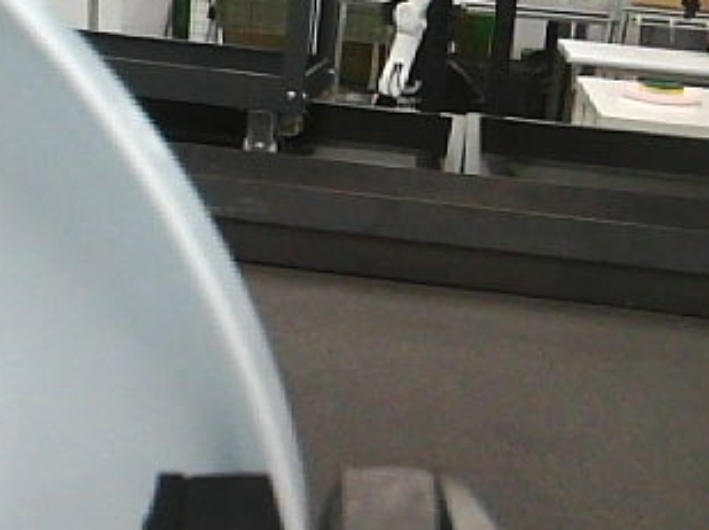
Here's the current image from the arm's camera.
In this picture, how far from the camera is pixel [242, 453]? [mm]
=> Roughly 107 millimeters
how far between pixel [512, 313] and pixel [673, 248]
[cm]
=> Roughly 15.4 centimeters
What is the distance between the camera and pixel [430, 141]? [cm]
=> Roughly 198.2 centimeters
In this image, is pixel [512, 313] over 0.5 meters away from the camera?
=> Yes
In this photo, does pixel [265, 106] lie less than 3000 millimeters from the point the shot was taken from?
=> Yes
